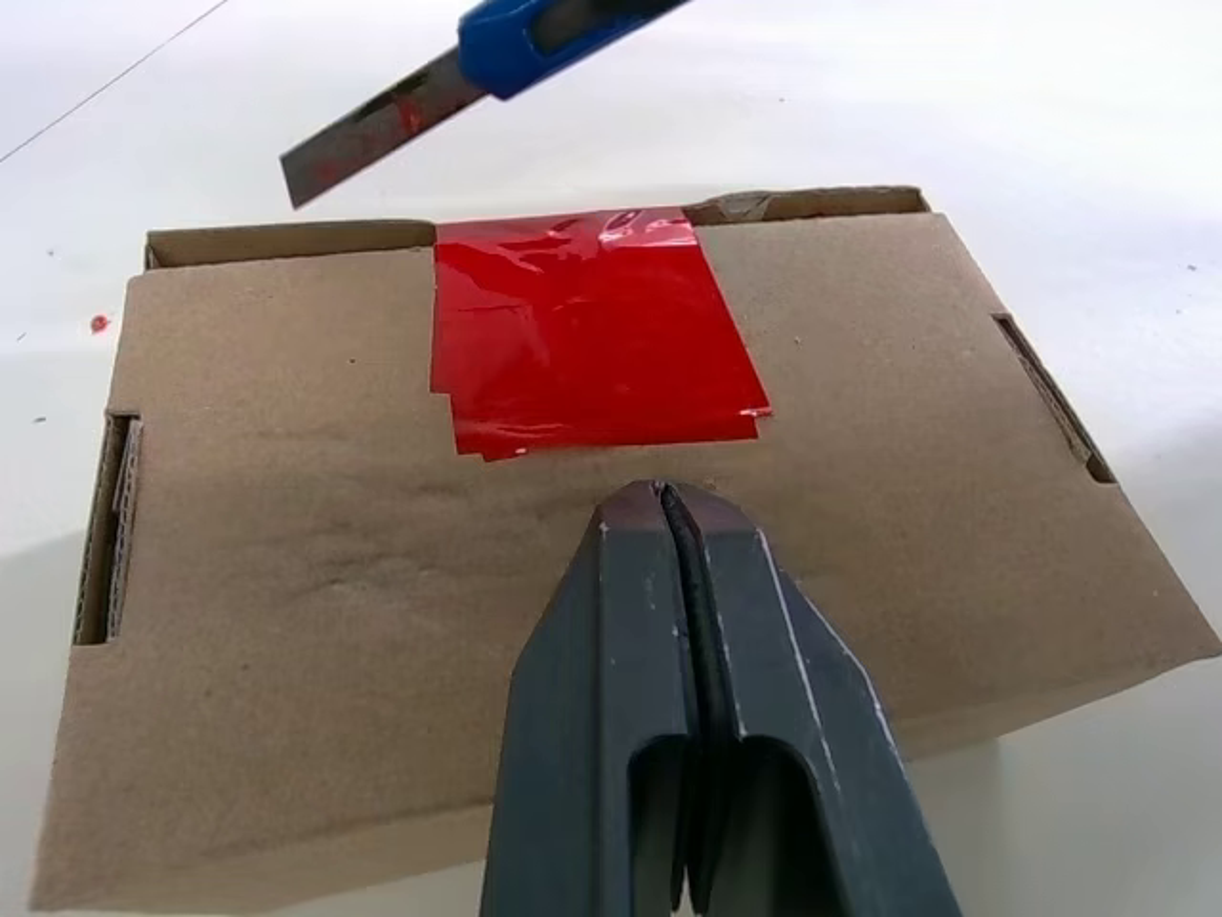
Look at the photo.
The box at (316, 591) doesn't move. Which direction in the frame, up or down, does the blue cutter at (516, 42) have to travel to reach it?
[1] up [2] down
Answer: 2
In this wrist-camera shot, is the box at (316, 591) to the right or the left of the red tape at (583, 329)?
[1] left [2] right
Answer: 1
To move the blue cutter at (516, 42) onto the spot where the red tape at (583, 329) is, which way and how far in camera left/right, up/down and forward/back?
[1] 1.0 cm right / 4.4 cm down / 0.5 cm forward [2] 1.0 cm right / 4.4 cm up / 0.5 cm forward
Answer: 1
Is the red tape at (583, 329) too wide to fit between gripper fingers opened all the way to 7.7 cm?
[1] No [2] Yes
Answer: 1
